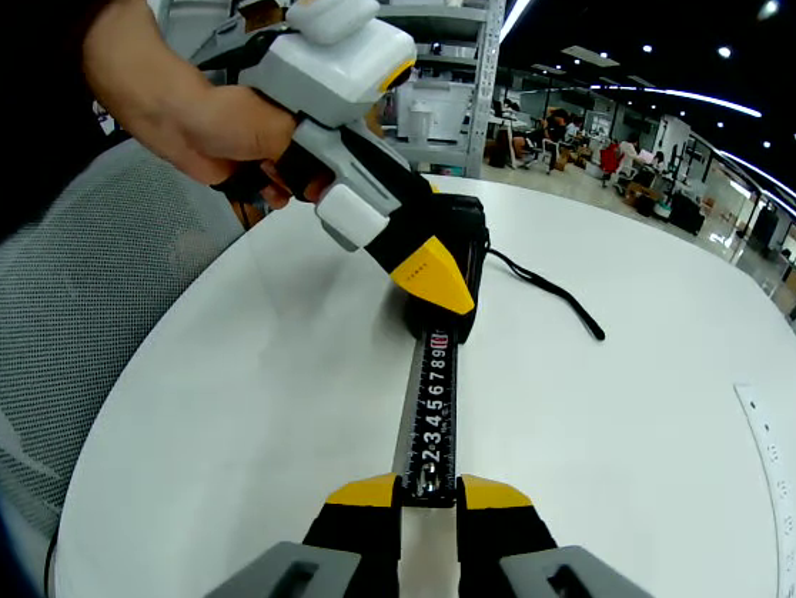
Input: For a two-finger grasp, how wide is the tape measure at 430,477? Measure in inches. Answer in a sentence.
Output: The breadth of the tape measure at 430,477 is about 0.9 inches.
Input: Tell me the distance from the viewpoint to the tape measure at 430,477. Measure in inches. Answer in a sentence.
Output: Measured from the camera, the tape measure at 430,477 is 4.7 inches away.
